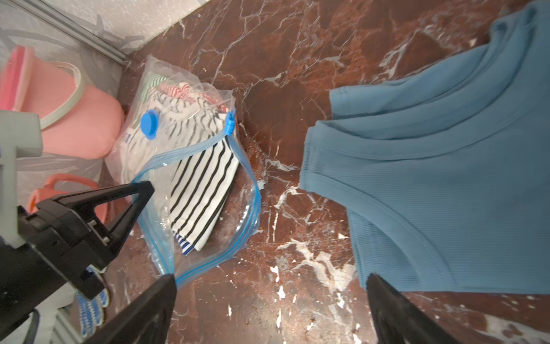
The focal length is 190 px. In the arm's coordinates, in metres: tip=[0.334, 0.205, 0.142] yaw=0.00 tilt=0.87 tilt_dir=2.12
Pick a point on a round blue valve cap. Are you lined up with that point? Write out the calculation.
Round blue valve cap: pixel (149, 124)
Going straight down, the gripper lands at: (334, 253)
Error right in the image ~ -0.299 m
Error up in the image ~ 0.189 m
Image right, in the arm's axes = (cos(yaw), sin(yaw)) = (cos(0.00), sin(0.00)) = (1.000, 0.000)
Image up, in the arm's axes = (-sin(yaw), cos(yaw)) = (0.000, 1.000)
Move = error right * image right + error up * image up = -0.299 * (1.000, 0.000) + 0.189 * (0.000, 1.000) = (-0.299, 0.189) m
New position = tip + move = (0.334, 0.205) + (-0.299, 0.189) = (0.035, 0.394) m
Distance to move = sqrt((-0.299)**2 + 0.189**2) = 0.354 m
Lined up (within 0.02 m)? 0.354 >= 0.02, so no
